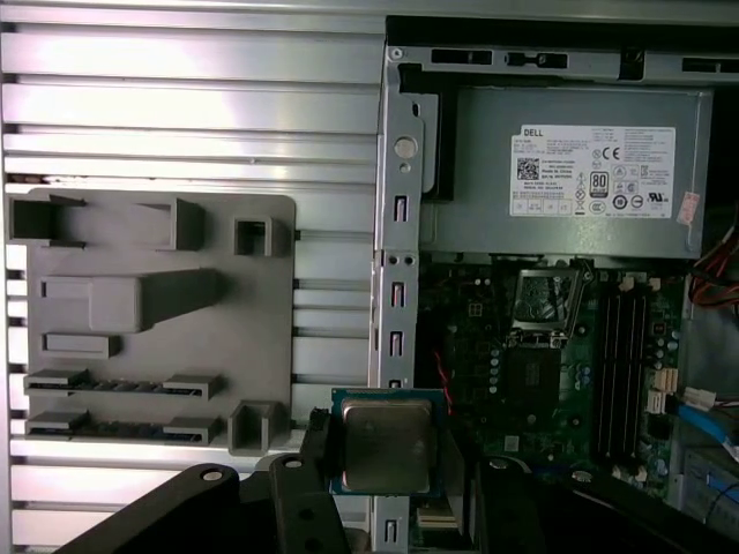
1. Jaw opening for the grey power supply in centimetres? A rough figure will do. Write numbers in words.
Eight centimetres.
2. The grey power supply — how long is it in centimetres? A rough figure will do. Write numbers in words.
Twelve centimetres.
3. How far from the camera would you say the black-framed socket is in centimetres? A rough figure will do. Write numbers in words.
Thirty-five centimetres.
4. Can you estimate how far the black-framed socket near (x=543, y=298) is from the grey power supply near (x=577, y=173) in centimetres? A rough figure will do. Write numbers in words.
Fifteen centimetres.
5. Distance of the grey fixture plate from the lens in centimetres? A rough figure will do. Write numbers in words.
Twenty-five centimetres.
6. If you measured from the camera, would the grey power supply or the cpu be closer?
The cpu.
